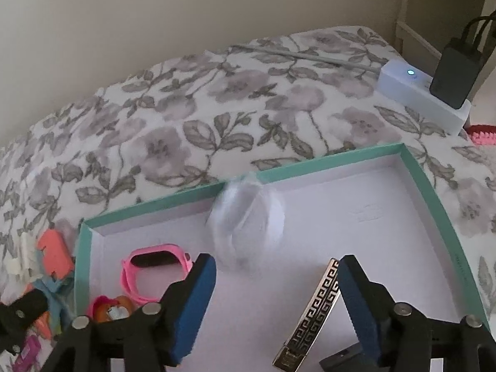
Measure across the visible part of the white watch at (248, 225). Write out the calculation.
Real span ≈ 6.5 cm
Edges: (238, 178), (257, 266)
Span in pixels = sqrt((257 - 238)^2 + (266 - 178)^2) = 90 px
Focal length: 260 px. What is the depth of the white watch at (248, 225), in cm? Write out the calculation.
Distance = focal length * real span / span in pixels = 260 * 6.5 / 90 = 18.8 cm
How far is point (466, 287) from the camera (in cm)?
13.9
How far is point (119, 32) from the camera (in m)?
0.315
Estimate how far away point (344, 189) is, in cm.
20.8
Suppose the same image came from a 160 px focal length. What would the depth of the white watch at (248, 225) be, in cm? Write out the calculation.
Distance = focal length * real span / span in pixels = 160 * 6.5 / 90 = 11.6 cm
